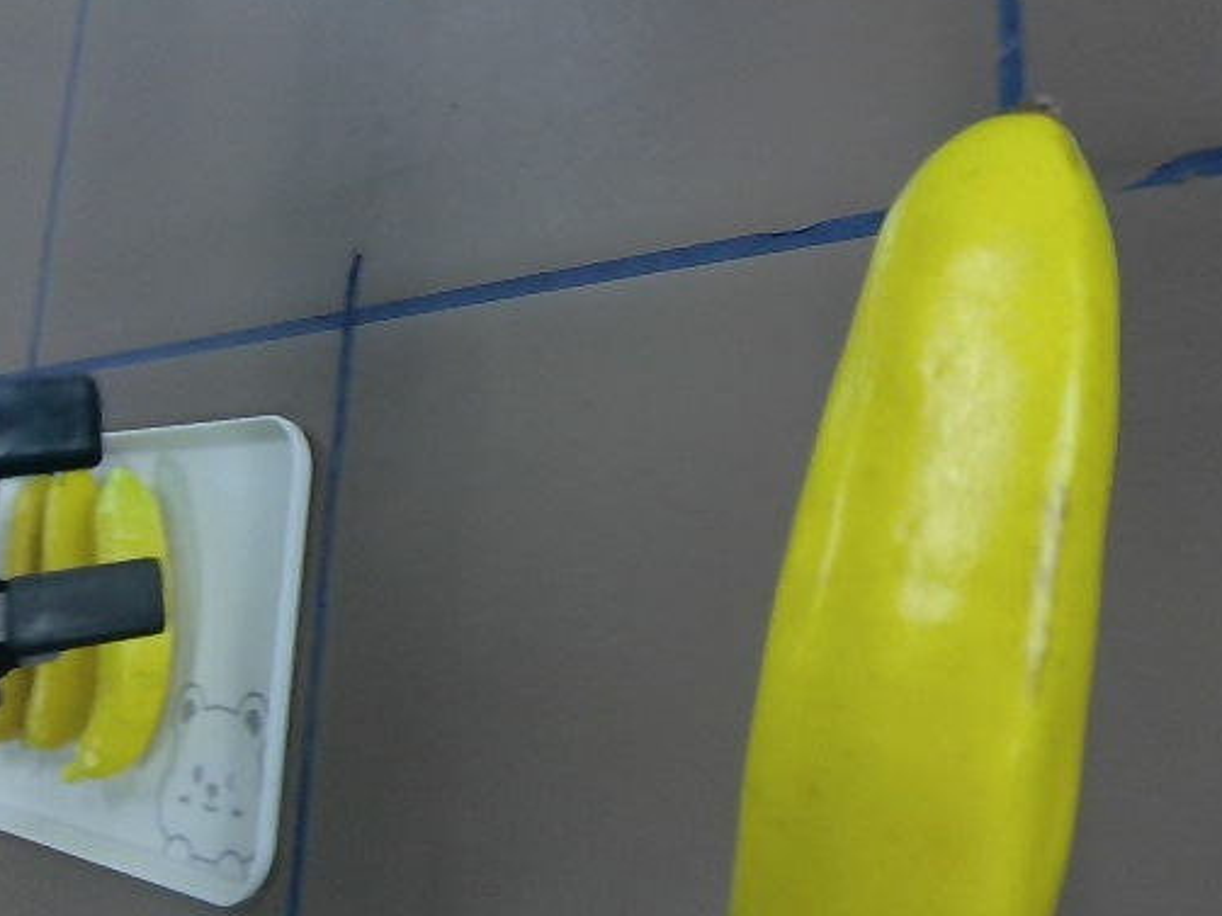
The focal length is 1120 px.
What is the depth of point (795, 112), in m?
0.48
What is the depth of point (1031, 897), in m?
0.12
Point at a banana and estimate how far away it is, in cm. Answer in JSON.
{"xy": [909, 790], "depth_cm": 12.0}
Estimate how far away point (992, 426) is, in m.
0.13
